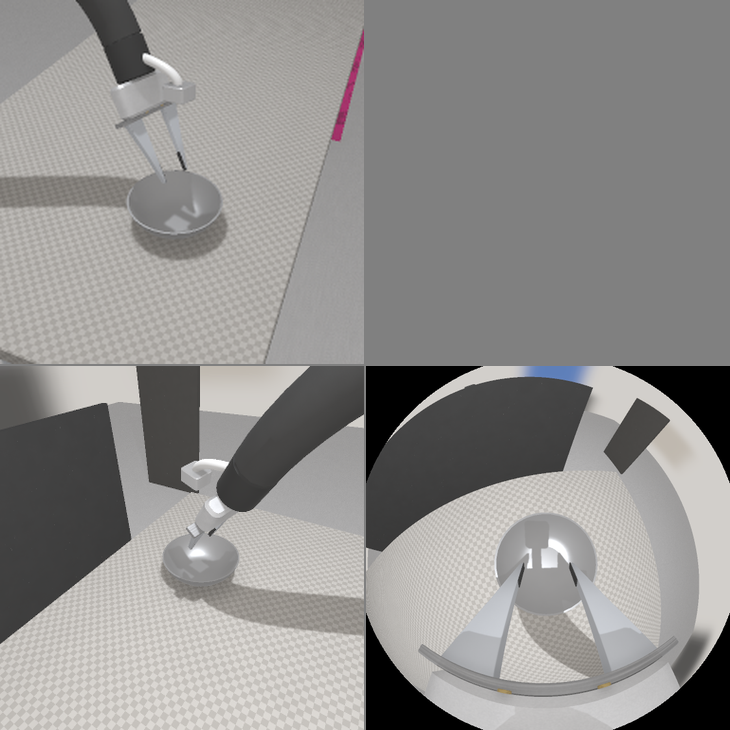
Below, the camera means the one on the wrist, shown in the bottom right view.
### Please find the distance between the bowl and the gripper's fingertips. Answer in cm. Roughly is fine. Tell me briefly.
Measured at the fingertips, my distance to the bowl is 8 cm.

